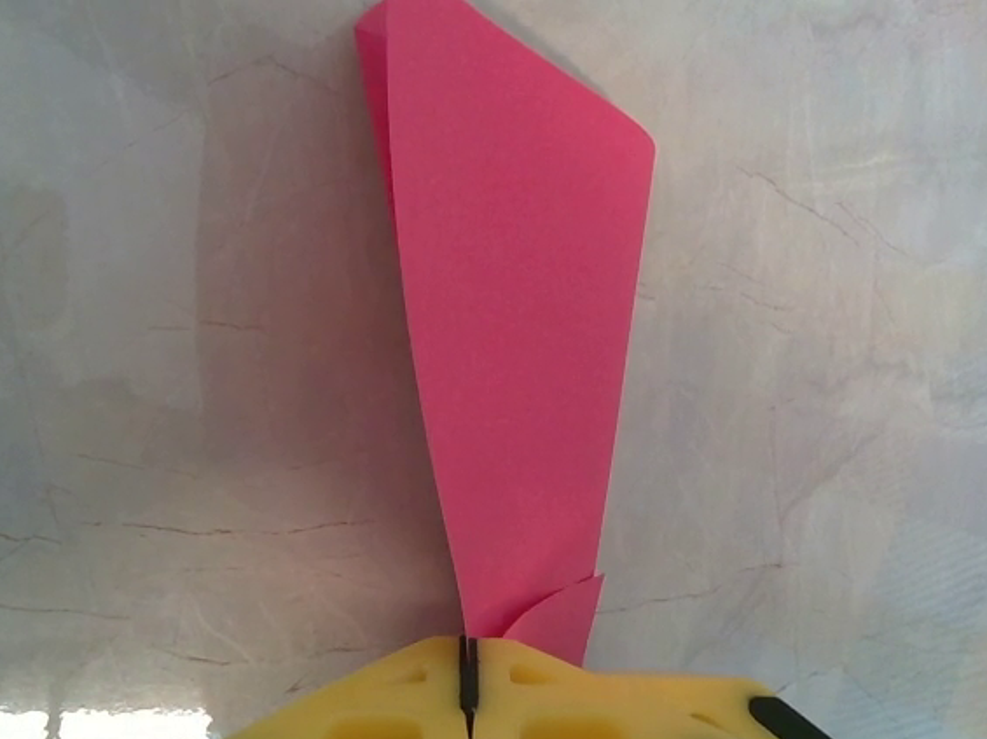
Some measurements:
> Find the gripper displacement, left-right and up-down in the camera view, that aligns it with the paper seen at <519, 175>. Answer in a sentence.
It needs 10 millimeters right and 56 millimeters up.
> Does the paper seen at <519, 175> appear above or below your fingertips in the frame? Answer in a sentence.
In the frame, the paper seen at <519, 175> is above the fingertips.
